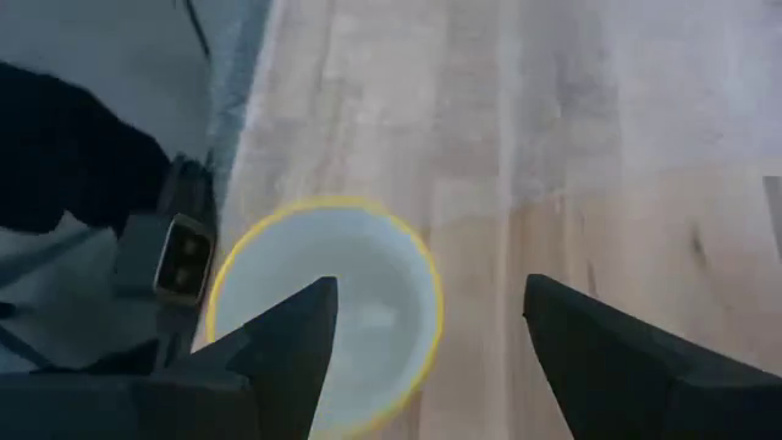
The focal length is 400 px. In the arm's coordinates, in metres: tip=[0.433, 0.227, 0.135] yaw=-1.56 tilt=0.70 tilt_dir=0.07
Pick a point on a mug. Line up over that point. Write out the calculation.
Mug: at (385, 275)
Where the gripper would land: (426, 304)
Offset right in the image ≈ -0.015 m
Offset up in the image ≈ 0.012 m
Image right, in the arm's axes = (cos(yaw), sin(yaw)) = (cos(-1.56), sin(-1.56)) = (0.011, -1.000)
Image up, in the arm's axes = (-sin(yaw), cos(yaw)) = (1.000, 0.011)
Move = offset right × image right + offset up × image up = -0.015 × (0.011, -1.000) + 0.012 × (1.000, 0.011) = (0.012, 0.015) m
Goal = tip + move = (0.433, 0.227) + (0.012, 0.015) = (0.445, 0.242) m
Length of the move = √(0.012² + 0.015²) = 0.019 m
Lined up before moving (within 0.02 m)? 0.019 < 0.02, so yes
